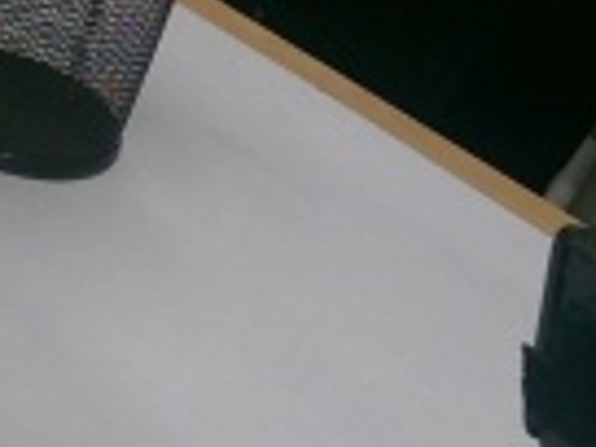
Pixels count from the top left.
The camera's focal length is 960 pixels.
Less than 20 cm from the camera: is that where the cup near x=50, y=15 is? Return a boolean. False
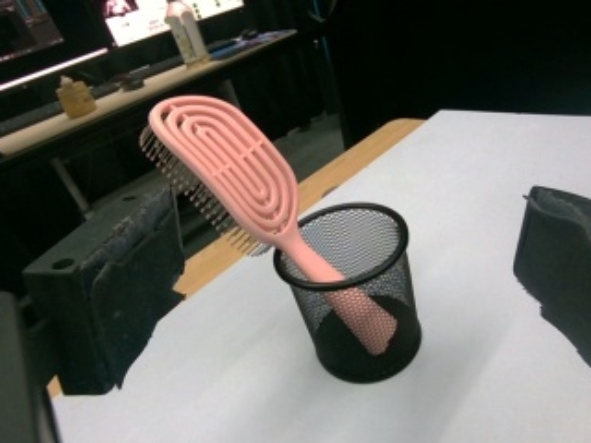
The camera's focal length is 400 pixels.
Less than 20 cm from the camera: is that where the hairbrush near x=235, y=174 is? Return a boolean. False
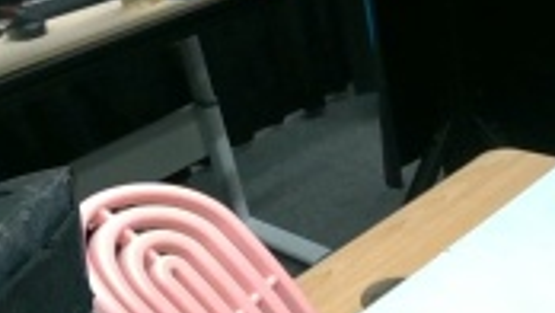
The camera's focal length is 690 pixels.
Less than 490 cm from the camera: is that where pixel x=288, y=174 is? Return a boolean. True
